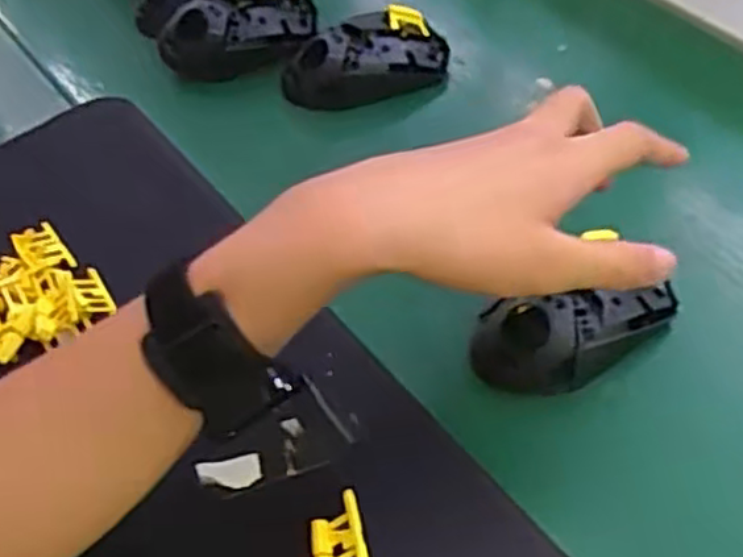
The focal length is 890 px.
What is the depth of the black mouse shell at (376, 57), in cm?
63.1
